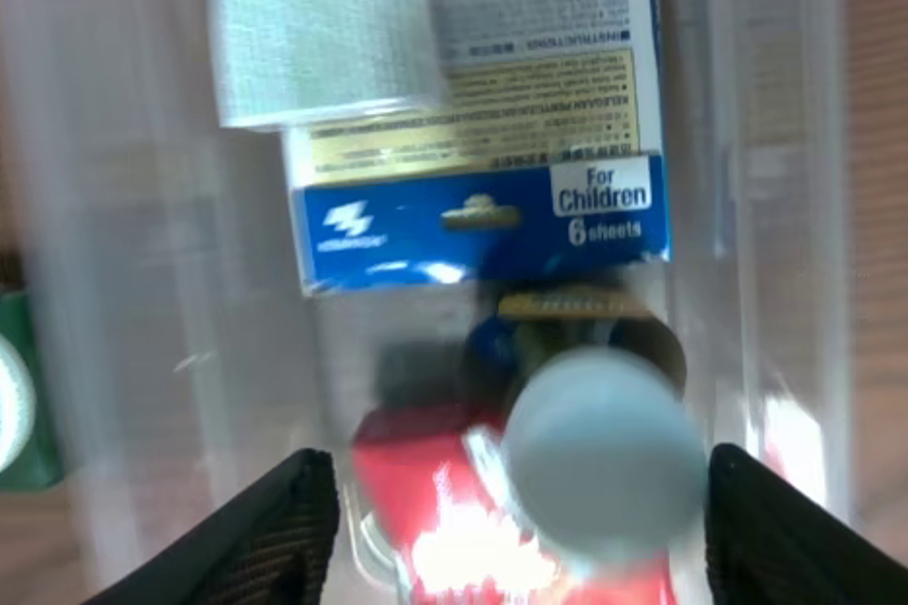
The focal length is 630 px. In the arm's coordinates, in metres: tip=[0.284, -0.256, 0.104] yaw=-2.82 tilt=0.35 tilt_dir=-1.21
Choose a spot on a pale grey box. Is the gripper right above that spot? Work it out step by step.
Pale grey box: at (321, 14)
Going straight down, the gripper lands at: (497, 480)
Offset right in the picture ≈ -0.040 m
Offset up in the picture ≈ 0.081 m
Picture right, in the arm's axes = (cos(yaw), sin(yaw)) = (cos(-2.82), sin(-2.82)) = (-0.949, -0.316)
Picture up, in the arm's axes = (-sin(yaw), cos(yaw)) = (0.316, -0.949)
Move = offset right × picture right + offset up × picture up = -0.040 × (-0.949, -0.316) + 0.081 × (0.316, -0.949) = (0.064, -0.064) m
Target = tip + move = (0.284, -0.256) + (0.064, -0.064) = (0.348, -0.320) m
Distance to move = √(0.064² + (-0.064)²) = 0.091 m
Lined up (within 0.02 m)? 0.091 ≥ 0.02, so no
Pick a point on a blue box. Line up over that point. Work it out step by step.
Blue box: at (480, 227)
Going straight down, the gripper lands at: (497, 480)
Offset right in the picture ≈ -0.007 m
Offset up in the picture ≈ 0.034 m
Picture right, in the arm's axes = (cos(yaw), sin(yaw)) = (cos(-2.82), sin(-2.82)) = (-0.949, -0.316)
Picture up, in the arm's axes = (-sin(yaw), cos(yaw)) = (0.316, -0.949)
Move = offset right × picture right + offset up × picture up = -0.007 × (-0.949, -0.316) + 0.034 × (0.316, -0.949) = (0.017, -0.030) m
Target = tip + move = (0.284, -0.256) + (0.017, -0.030) = (0.301, -0.286) m
Distance to move = √(0.017² + (-0.030)²) = 0.034 m
Lined up before moving (within 0.02 m)? 0.034 ≥ 0.02, so no
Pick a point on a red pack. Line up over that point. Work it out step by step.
Red pack: at (421, 489)
Going straight down, the gripper lands at: (497, 480)
Offset right in the picture ≈ -0.023 m
Offset up in the picture ≈ -0.037 m
Picture right, in the arm's axes = (cos(yaw), sin(yaw)) = (cos(-2.82), sin(-2.82)) = (-0.949, -0.316)
Picture up, in the arm's axes = (-sin(yaw), cos(yaw)) = (0.316, -0.949)
Move = offset right × picture right + offset up × picture up = -0.023 × (-0.949, -0.316) + (-0.037) × (0.316, -0.949) = (0.010, 0.042) m
Target = tip + move = (0.284, -0.256) + (0.010, 0.042) = (0.294, -0.214) m
Distance to move = √(0.010² + 0.042²) = 0.043 m
Lined up before moving (within 0.02 m)? 0.043 ≥ 0.02, so no
